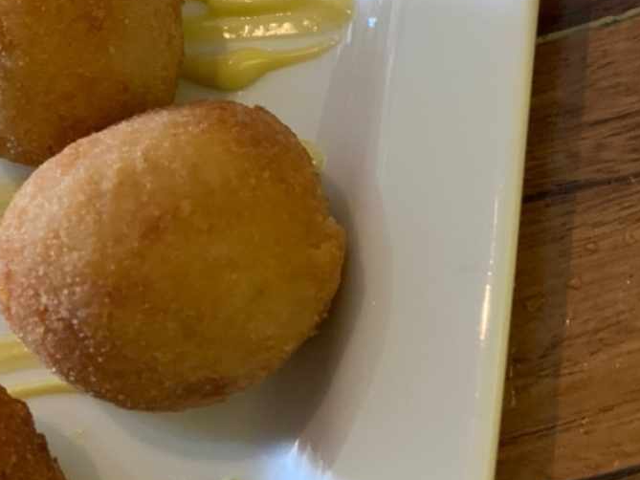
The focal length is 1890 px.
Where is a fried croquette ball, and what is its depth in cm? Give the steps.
Position in the image: (171, 255)
Edges: (2, 312), (325, 207)
Size in pixels = √((325 − 2)² + (312 − 207)²) = 340 px
Physical size ≈ 4.7 cm
Distance = focal length × physical size ÷ size in pixels = 1890 × 4.7 ÷ 340 = 26.1 cm
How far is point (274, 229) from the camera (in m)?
0.260
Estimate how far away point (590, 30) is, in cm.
27.8
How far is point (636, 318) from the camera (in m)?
0.260
